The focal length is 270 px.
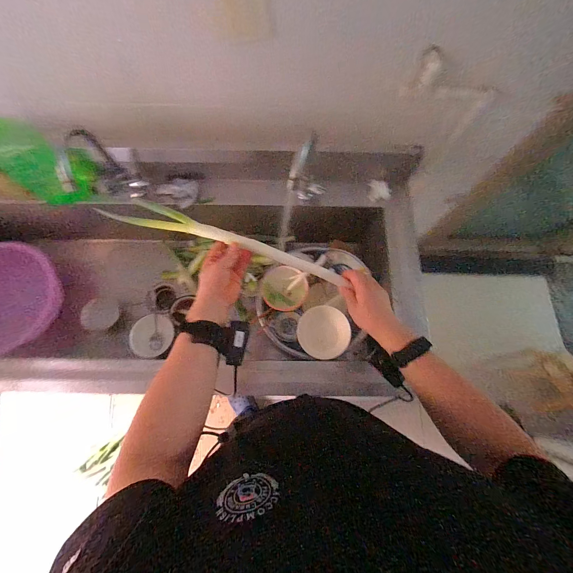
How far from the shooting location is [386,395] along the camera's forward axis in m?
0.59

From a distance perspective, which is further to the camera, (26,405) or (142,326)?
(26,405)

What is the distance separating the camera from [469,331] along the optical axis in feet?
1.91

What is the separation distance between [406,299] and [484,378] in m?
0.23

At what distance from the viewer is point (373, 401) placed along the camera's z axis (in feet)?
1.97

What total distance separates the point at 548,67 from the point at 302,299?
690 millimetres

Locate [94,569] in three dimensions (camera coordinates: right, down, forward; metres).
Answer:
(-0.160, 0.236, 0.225)

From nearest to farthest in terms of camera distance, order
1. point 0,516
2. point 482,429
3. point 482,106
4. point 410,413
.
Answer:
point 482,429
point 410,413
point 482,106
point 0,516

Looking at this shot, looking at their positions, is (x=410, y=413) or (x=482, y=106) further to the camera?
(x=482, y=106)

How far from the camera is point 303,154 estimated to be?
1.590ft

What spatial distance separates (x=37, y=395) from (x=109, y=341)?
0.88 meters

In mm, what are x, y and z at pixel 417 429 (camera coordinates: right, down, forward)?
(265, 288, 547)

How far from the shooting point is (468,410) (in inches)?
14.71

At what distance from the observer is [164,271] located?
87.5 cm

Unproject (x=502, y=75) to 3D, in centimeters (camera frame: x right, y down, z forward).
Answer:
(48.0, -47.0, 60.3)

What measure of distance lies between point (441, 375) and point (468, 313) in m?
0.25

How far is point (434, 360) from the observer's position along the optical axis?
16.61 inches

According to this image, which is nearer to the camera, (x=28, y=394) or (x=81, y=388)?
(x=81, y=388)

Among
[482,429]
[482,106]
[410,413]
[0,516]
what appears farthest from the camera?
[0,516]

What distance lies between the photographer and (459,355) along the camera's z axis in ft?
1.92

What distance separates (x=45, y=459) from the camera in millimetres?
1290

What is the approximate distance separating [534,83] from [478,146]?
0.582 feet

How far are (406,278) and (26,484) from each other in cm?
181.4
